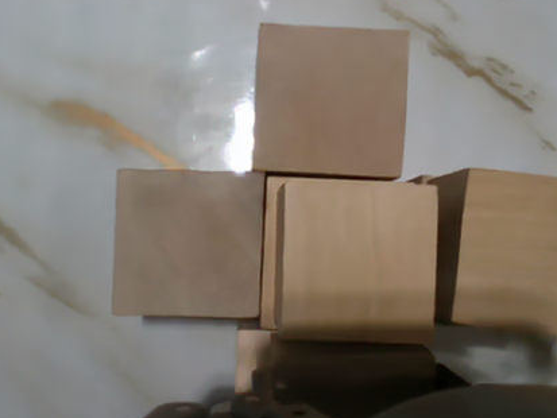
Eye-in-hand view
the block at pixel (188, 221) how wide
[centimetres] Answer: about 5.7 centimetres
Where along the depth axis is the block at pixel (188, 221), counting from the camera, in centimetres? Answer: about 23.8 centimetres
